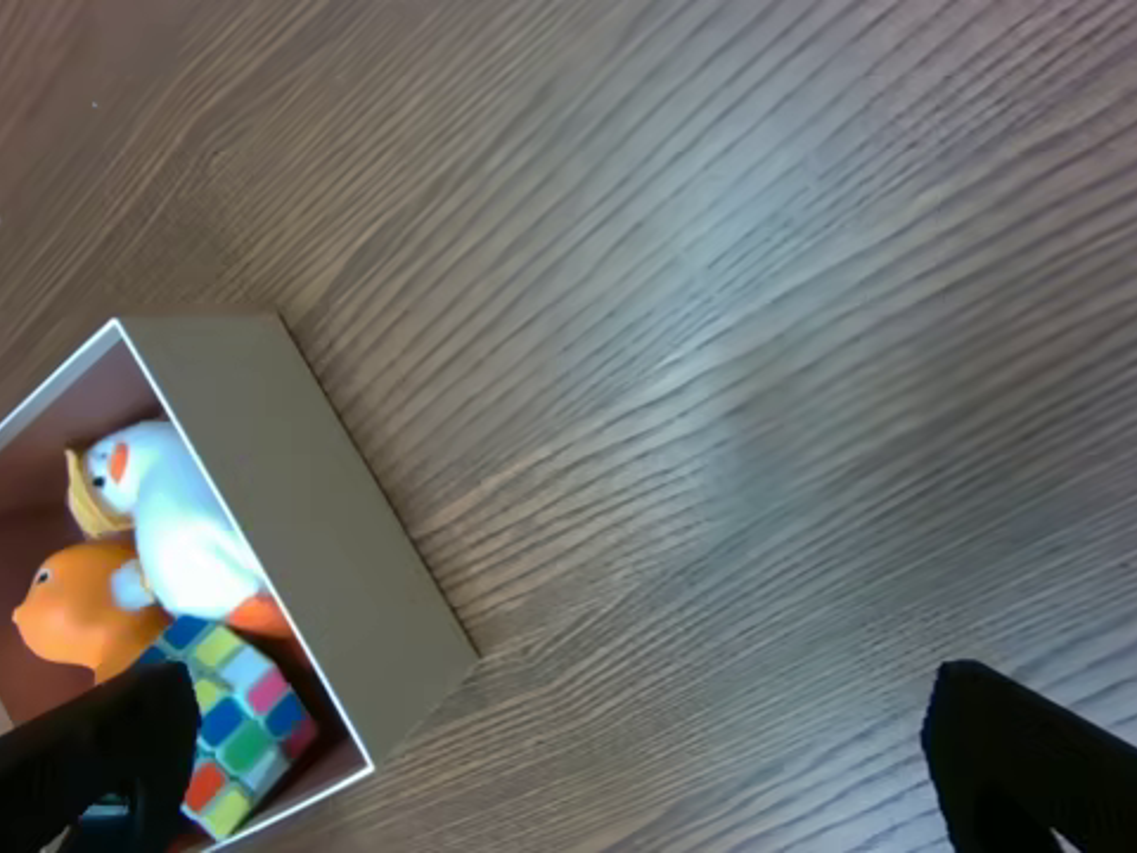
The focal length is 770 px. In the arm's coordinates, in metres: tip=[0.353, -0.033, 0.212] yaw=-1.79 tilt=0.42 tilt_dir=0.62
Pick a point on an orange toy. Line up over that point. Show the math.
Orange toy: at (79, 629)
Spot straight below the gripper: (730, 431)
Error right in the image: about -0.286 m
Error up in the image: about -0.101 m
Image right, in the arm's axes = (cos(yaw), sin(yaw)) = (cos(-1.79), sin(-1.79)) = (-0.217, -0.976)
Image up, in the arm's axes = (-sin(yaw), cos(yaw)) = (0.976, -0.217)
Move = error right * image right + error up * image up = -0.286 * (-0.217, -0.976) + (-0.101) * (0.976, -0.217) = (-0.037, 0.301) m
Target = tip + move = (0.353, -0.033) + (-0.037, 0.301) = (0.316, 0.268) m
Length of the move = sqrt((-0.037)^2 + 0.301^2) = 0.303 m
Already lined up (within 0.02 m)? 0.303 >= 0.02, so no
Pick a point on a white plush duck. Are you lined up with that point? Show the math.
White plush duck: at (138, 477)
Spot straight below the gripper: (730, 431)
Error right in the image: about -0.235 m
Error up in the image: about -0.024 m
Image right, in the arm's axes = (cos(yaw), sin(yaw)) = (cos(-1.79), sin(-1.79)) = (-0.217, -0.976)
Image up, in the arm's axes = (-sin(yaw), cos(yaw)) = (0.976, -0.217)
Move = error right * image right + error up * image up = -0.235 * (-0.217, -0.976) + (-0.024) * (0.976, -0.217) = (0.028, 0.235) m
Target = tip + move = (0.353, -0.033) + (0.028, 0.235) = (0.381, 0.202) m
Length of the move = sqrt(0.028^2 + 0.235^2) = 0.237 m
Lined up (within 0.02 m)? 0.237 >= 0.02, so no
